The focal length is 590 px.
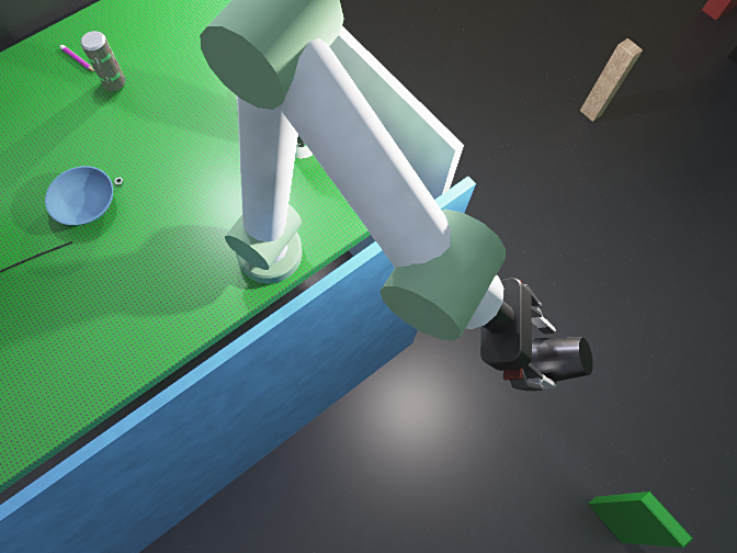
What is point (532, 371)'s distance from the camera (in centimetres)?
77.8

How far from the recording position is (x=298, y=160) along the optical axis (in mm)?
1263

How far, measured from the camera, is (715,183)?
2.337 m

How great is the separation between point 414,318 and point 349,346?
0.788 m

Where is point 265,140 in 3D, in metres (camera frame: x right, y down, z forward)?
(-0.125, -0.164, 0.704)

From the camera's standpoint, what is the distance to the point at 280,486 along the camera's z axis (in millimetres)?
1837

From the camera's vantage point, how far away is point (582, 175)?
233.0 cm

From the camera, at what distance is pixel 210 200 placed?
121.7 centimetres

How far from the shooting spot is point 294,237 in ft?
3.782

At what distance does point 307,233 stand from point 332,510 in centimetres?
102.7

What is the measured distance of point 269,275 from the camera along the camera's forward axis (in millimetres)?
1120

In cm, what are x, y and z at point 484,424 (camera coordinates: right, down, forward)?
(37.6, 48.2, 194.3)

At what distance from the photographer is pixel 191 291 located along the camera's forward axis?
113.7 centimetres

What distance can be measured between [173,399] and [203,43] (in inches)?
22.58

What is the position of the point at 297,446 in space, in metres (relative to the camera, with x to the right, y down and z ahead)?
(-0.230, 0.549, 1.888)
